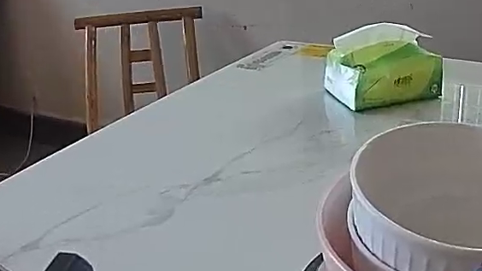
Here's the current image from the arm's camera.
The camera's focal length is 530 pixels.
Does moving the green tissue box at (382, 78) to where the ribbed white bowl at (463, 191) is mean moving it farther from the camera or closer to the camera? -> closer
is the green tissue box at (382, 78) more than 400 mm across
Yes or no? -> no
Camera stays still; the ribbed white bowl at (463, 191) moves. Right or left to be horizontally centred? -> left
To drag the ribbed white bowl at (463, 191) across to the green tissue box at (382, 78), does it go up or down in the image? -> up
